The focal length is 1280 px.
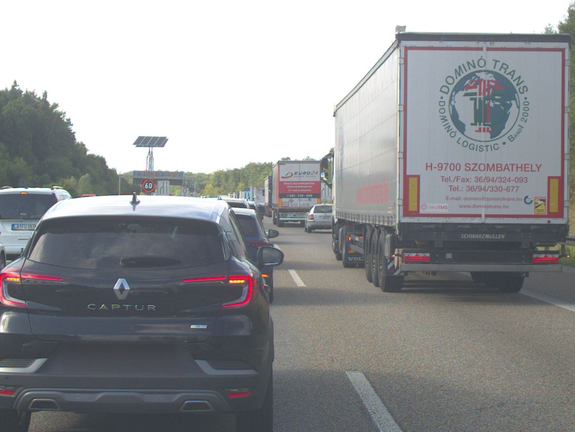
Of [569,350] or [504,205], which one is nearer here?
[569,350]

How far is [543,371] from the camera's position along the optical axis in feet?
38.4

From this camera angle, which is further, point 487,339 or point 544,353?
point 487,339

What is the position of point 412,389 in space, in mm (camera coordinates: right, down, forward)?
(1021, 1404, 10444)

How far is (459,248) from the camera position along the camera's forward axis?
20.9 meters

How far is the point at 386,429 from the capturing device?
8690 mm

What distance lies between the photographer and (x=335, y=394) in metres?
10.4

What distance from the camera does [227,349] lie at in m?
7.31

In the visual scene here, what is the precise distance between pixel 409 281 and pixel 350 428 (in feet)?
41.8

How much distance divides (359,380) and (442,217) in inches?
313

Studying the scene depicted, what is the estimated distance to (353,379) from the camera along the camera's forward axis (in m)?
11.2

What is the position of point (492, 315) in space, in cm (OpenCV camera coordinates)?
(289, 139, 1817)

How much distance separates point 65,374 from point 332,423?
2357 mm

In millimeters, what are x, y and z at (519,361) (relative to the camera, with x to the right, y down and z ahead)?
(2269, 1410, 12549)

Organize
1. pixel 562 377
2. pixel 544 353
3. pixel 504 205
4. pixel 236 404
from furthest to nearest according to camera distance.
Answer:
1. pixel 504 205
2. pixel 544 353
3. pixel 562 377
4. pixel 236 404

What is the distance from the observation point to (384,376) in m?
11.4

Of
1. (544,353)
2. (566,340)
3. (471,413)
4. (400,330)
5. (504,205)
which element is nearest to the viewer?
(471,413)

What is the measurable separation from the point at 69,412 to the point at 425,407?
3.43 metres

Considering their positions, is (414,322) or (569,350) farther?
(414,322)

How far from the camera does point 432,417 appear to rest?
9.21m

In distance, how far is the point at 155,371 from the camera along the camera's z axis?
727 centimetres

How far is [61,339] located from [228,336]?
0.95 metres

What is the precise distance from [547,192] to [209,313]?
1233 cm
